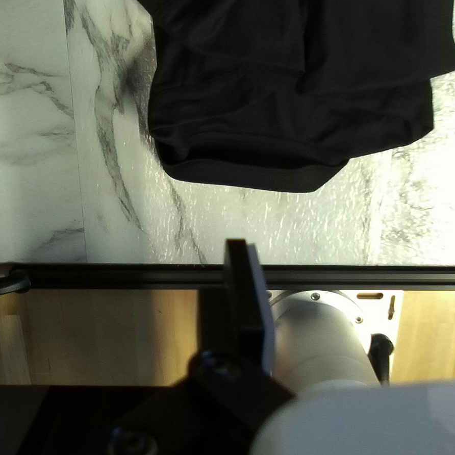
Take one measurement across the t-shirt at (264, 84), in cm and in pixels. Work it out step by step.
Actual span ≈ 24.8 cm
Edges: (152, 84), (429, 84)
Apparent span = 429 - 152 = 277 px
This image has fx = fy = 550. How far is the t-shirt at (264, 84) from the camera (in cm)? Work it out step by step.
Distance = focal length · actual span / apparent span = 550 · 24.8 / 277 = 49.2 cm
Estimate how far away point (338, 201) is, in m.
0.56
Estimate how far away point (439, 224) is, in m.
0.56
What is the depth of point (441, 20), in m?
0.47
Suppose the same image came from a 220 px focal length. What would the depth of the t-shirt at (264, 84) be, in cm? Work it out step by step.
Distance = focal length · actual span / apparent span = 220 · 24.8 / 277 = 19.7 cm
